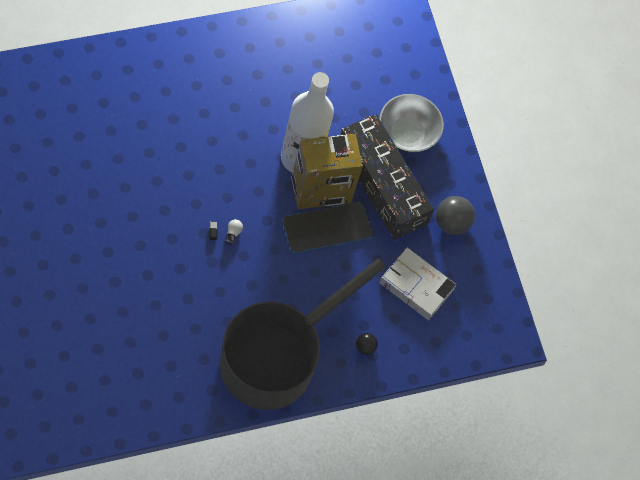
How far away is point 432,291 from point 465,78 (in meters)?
1.332

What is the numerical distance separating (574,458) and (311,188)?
120.9cm

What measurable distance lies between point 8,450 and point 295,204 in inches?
27.50

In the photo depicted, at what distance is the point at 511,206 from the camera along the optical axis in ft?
15.366

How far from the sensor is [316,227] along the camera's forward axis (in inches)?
142.68

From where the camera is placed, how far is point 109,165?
3633 mm

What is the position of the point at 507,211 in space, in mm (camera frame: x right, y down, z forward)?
(444, -68, 4677)

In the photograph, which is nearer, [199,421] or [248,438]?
[199,421]

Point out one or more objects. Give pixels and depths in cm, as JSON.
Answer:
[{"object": "bottle", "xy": [307, 119], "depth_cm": 349.1}, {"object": "bowl", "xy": [412, 122], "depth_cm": 374.2}]

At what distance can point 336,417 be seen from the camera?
4.416m

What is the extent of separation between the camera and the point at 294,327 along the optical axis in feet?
11.537

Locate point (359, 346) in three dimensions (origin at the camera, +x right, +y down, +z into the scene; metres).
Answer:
(0.070, 0.190, 3.516)

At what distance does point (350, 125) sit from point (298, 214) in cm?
19.2

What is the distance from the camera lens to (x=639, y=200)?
15.526ft

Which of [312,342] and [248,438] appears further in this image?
[248,438]

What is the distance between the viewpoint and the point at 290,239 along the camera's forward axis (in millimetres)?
3608

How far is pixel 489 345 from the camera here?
11.746 feet
